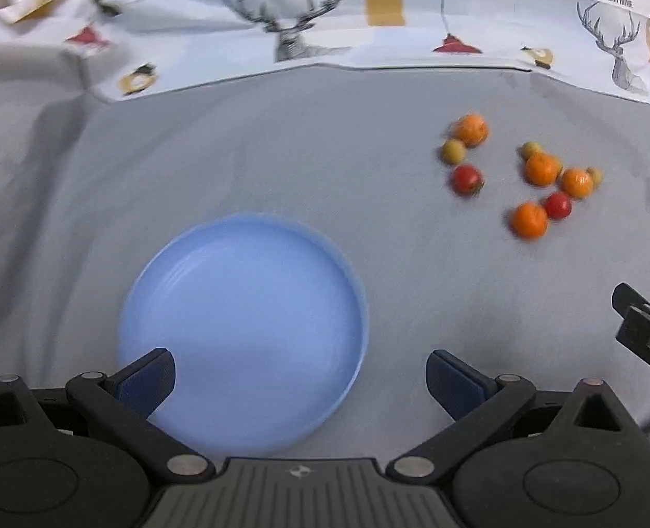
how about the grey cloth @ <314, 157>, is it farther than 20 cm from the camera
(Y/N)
Y
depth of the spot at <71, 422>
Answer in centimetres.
7.8 cm
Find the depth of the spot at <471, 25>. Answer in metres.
0.501 m
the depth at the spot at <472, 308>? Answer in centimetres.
31.3 cm
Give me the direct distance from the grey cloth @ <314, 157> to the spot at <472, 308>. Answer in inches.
8.6 in
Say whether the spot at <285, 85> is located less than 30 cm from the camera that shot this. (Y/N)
N
